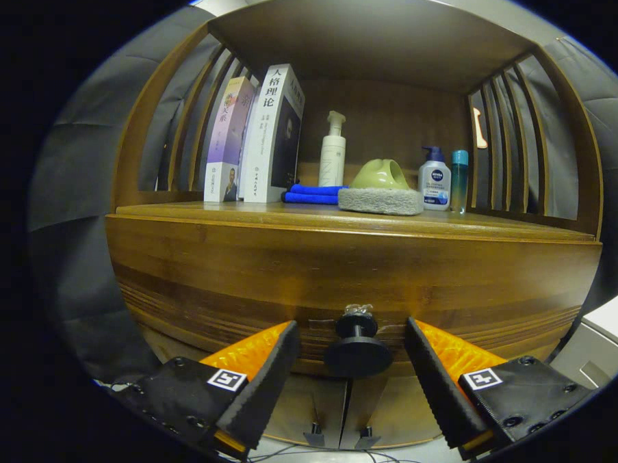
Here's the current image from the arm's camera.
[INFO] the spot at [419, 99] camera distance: 0.408m
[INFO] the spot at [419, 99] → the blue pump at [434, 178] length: 0.275m
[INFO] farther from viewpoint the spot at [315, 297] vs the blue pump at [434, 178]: the blue pump at [434, 178]
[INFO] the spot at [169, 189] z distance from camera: 0.278m
